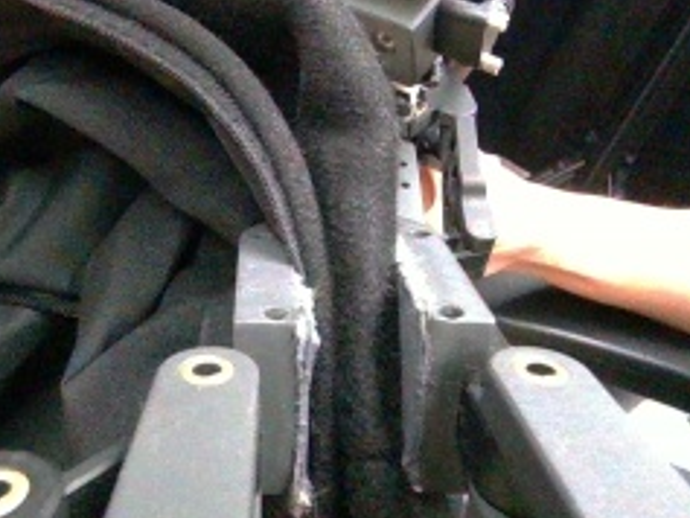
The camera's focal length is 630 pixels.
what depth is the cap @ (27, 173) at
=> 15.0 cm
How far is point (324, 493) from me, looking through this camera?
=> 9.3 cm
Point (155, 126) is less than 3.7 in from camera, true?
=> no
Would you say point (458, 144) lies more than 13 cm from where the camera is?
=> yes
